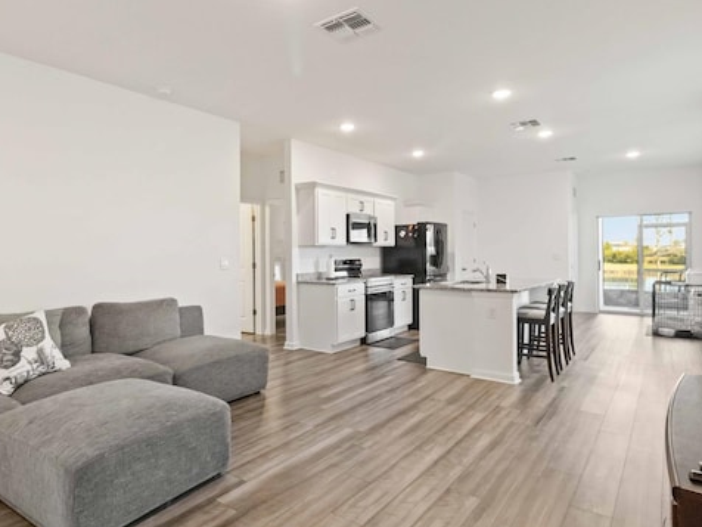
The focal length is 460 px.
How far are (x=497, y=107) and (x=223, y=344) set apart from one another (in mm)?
3741

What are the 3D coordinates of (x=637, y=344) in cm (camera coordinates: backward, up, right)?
(-669, -111, 386)

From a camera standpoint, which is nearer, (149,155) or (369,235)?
(149,155)

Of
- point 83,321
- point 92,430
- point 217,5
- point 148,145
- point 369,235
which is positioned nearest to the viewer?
point 92,430

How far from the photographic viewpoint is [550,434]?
338cm

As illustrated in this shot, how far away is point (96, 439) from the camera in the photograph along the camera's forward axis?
6.69ft

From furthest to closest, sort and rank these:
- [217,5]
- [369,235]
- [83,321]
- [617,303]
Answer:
[617,303] > [369,235] > [83,321] > [217,5]

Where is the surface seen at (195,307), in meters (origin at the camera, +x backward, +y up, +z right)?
(-4.56, -0.45, -1.59)

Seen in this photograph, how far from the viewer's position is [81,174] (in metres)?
3.79

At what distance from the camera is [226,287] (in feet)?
16.9

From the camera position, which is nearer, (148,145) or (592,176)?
(148,145)

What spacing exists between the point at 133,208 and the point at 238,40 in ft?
6.22

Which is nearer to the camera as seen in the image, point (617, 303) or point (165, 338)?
point (165, 338)

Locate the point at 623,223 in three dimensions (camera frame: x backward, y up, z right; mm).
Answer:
(-9959, 807, 5466)

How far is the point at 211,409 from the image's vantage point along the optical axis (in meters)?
2.56

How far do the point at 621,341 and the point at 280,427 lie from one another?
5.55m

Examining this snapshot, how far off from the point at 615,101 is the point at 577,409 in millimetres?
3160

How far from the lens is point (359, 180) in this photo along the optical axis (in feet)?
24.8

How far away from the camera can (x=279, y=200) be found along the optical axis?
6.92 metres

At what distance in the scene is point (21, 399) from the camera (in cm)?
264

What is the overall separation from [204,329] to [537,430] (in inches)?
127

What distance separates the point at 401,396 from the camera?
4.16 m

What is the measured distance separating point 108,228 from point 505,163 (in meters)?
6.71
